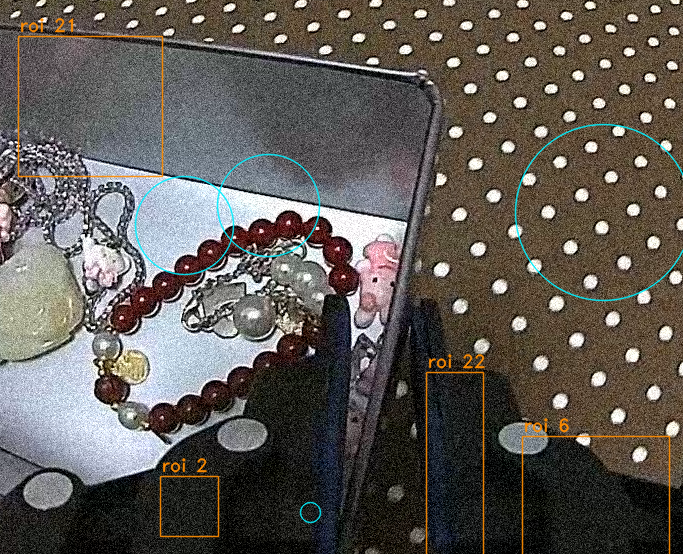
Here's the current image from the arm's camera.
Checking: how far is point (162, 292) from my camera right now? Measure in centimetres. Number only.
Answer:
16.8
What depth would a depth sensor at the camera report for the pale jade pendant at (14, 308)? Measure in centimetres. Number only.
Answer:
16.0
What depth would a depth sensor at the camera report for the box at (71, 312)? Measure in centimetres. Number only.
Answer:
16.5
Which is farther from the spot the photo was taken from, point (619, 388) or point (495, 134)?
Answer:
point (495, 134)
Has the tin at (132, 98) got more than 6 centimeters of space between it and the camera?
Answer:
yep
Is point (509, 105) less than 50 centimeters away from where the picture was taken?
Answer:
yep
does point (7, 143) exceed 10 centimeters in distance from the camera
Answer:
yep
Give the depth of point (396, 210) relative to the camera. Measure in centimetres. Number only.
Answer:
16.0
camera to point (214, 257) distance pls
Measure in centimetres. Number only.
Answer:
16.8
